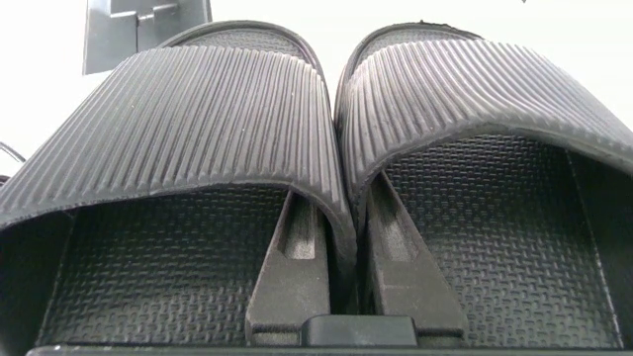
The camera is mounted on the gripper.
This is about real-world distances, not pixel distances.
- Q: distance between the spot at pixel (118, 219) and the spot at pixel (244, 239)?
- Roughly 46 millimeters.
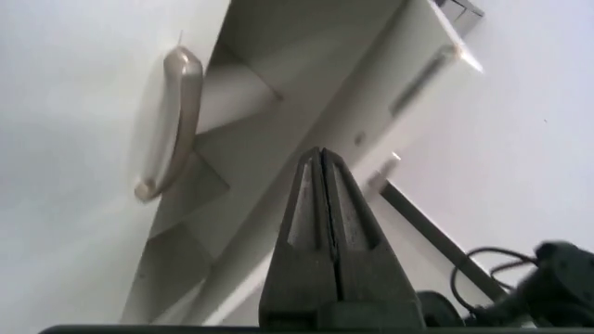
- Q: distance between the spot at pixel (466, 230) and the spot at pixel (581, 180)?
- Roughly 345 millimeters.
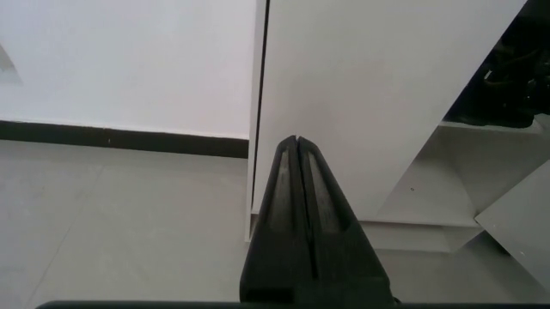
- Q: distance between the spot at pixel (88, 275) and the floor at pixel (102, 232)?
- Roughly 78 millimeters.
